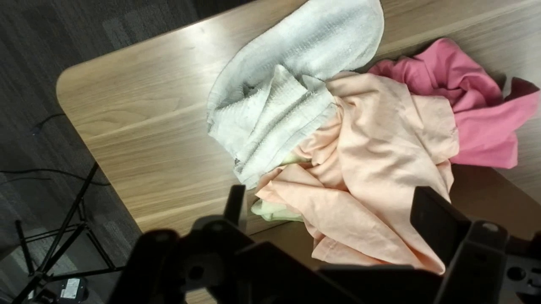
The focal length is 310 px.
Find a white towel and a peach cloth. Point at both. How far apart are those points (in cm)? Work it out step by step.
White towel: pixel (271, 106), depth ~ 40.4 cm
Peach cloth: pixel (380, 150), depth ~ 39.9 cm
Gap in the image plane ~ 15.2 cm
Depth gap = 40.4 - 39.9 = 0.5 cm
Total distance = sqrt(gap in the image plane**2 + depth gap**2) = sqrt(15.2**2 + 0.5**2) = 15.2 cm
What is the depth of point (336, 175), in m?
0.429
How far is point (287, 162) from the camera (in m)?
0.464
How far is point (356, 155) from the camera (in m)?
0.404
